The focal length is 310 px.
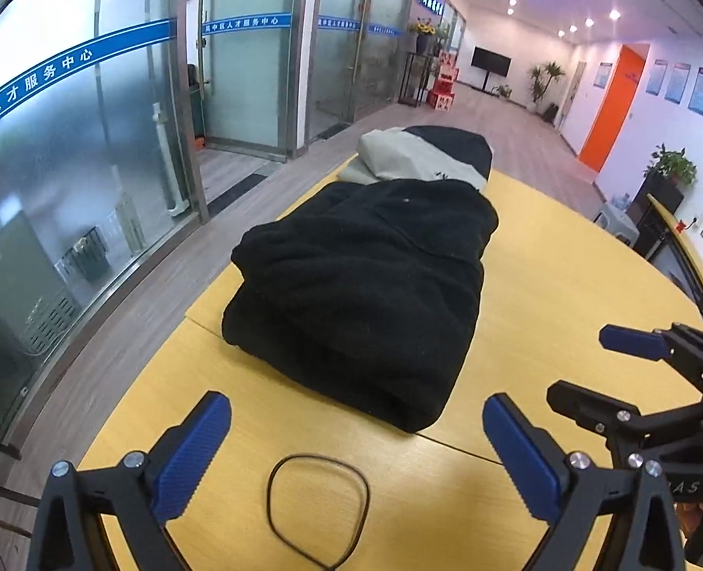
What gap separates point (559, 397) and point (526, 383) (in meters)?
0.297

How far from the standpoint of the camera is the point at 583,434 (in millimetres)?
315

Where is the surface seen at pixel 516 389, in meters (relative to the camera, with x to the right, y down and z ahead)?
(0.229, 0.142, 0.362)

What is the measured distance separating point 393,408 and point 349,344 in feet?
0.329

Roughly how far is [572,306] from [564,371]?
0.162 meters

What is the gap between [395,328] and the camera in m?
0.277

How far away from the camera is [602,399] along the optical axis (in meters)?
0.102

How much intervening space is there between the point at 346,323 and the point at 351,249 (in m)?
0.079

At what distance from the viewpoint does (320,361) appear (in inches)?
12.91

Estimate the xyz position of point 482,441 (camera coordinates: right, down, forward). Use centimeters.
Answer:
(15.8, 18.7, 31.0)

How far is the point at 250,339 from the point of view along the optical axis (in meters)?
0.340

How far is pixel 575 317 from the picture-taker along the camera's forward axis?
459 mm

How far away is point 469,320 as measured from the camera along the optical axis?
305 millimetres

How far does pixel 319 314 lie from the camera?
0.285 metres
